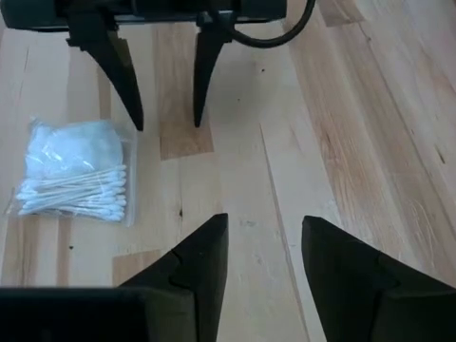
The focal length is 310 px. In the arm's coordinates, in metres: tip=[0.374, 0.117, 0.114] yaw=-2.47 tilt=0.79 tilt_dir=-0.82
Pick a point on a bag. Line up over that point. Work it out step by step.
Bag: pixel (74, 171)
Where the gripper would land: (264, 269)
Offset right in the image ≈ -0.145 m
Offset up in the image ≈ 0.070 m
Image right, in the arm's axes = (cos(yaw), sin(yaw)) = (cos(-2.47), sin(-2.47)) = (-0.783, -0.622)
Image up, in the arm's axes = (-sin(yaw), cos(yaw)) = (0.622, -0.783)
Move = offset right × image right + offset up × image up = -0.145 × (-0.783, -0.622) + 0.070 × (0.622, -0.783) = (0.157, 0.035) m
Goal = tip + move = (0.374, 0.117) + (0.157, 0.035) = (0.531, 0.152) m
Length of the move = √(0.157² + 0.035²) = 0.161 m
Lined up already (within 0.02 m)? 0.161 ≥ 0.02, so no
